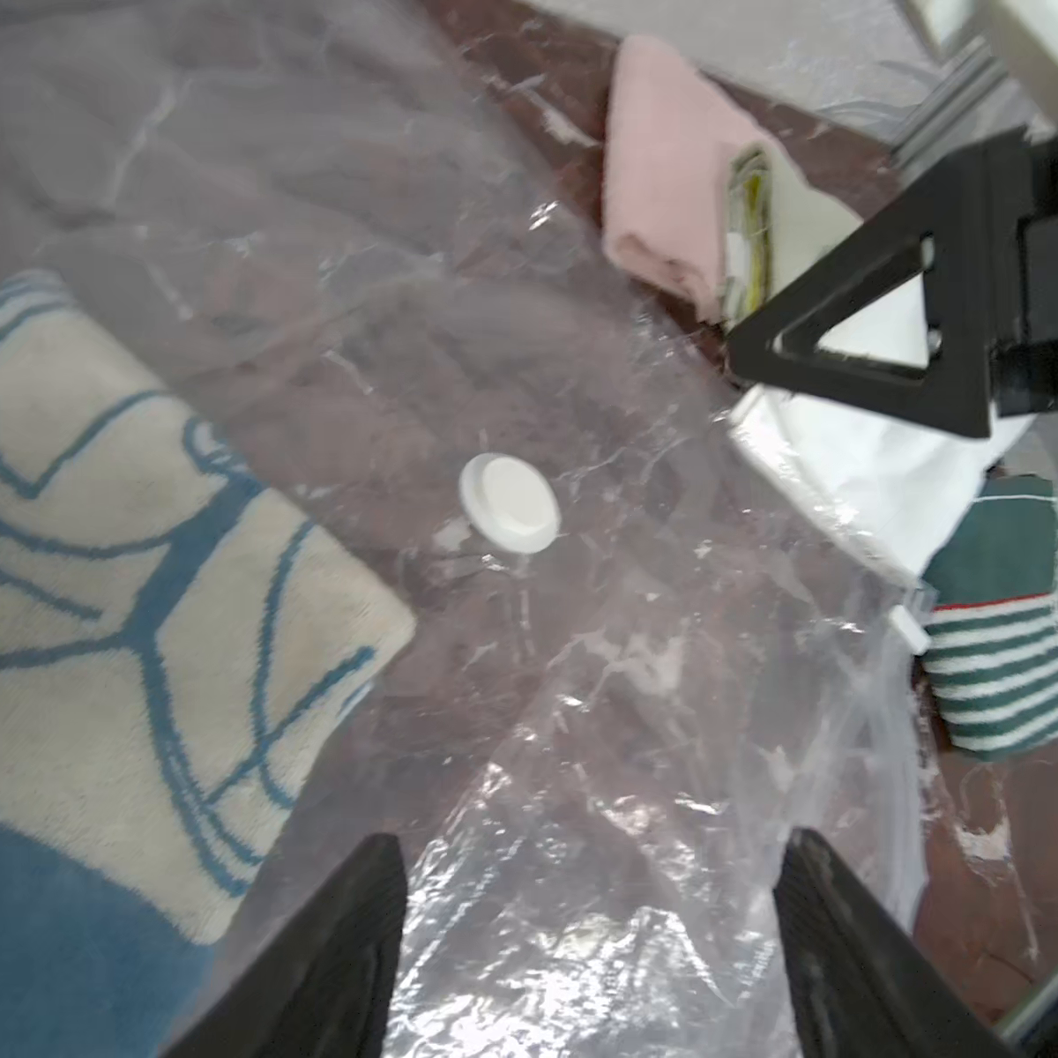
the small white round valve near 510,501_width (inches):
2.3
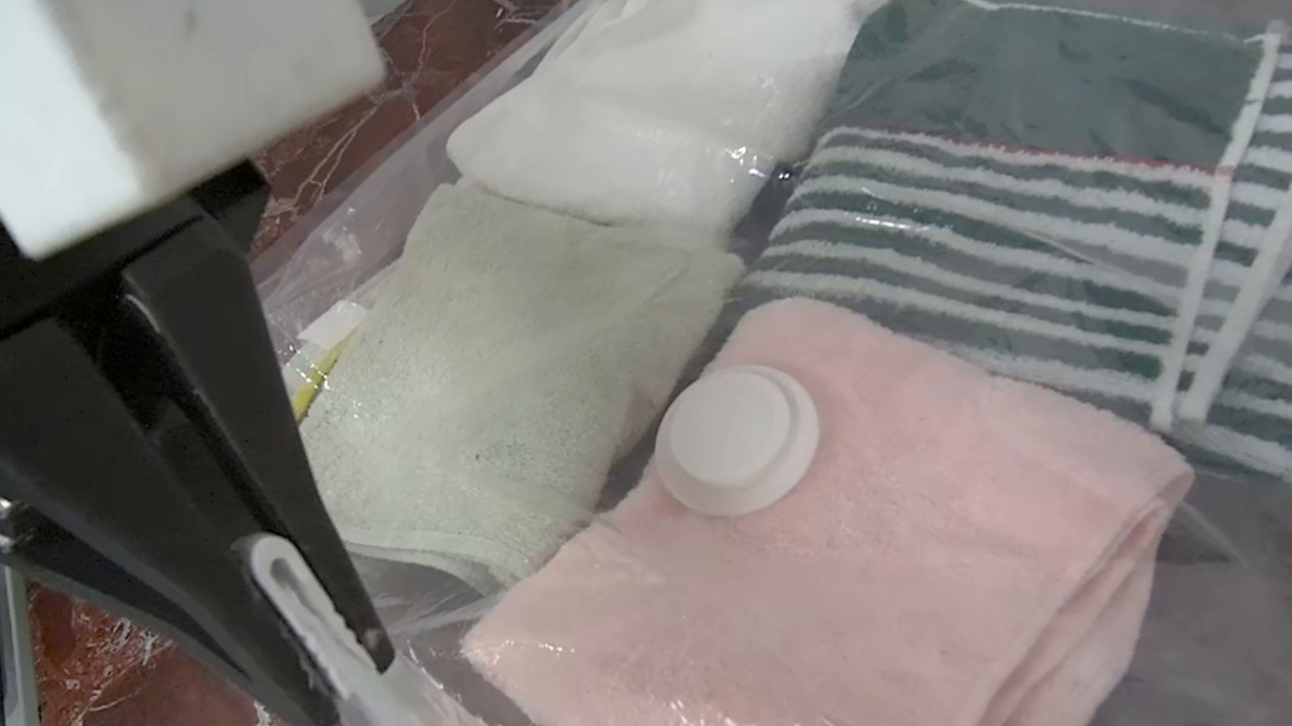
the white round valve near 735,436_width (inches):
2.0
